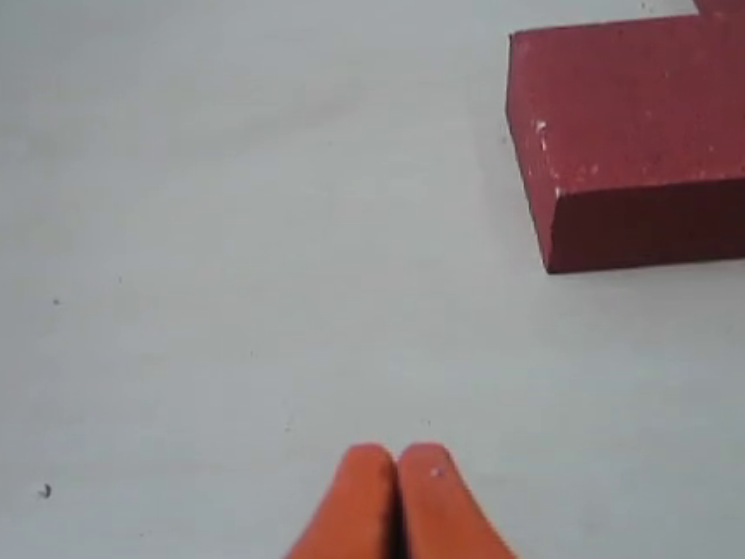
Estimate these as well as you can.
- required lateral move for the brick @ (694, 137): right
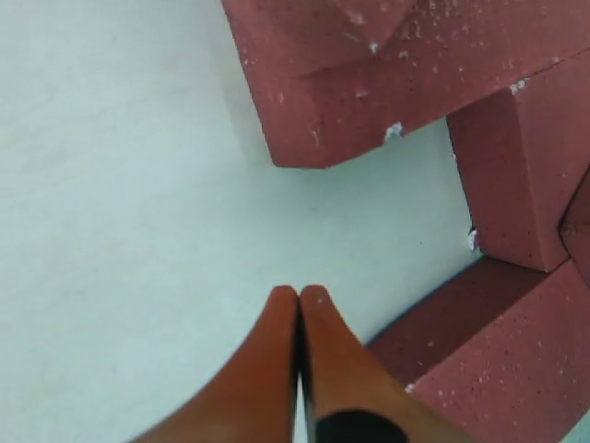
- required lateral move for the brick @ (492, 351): right
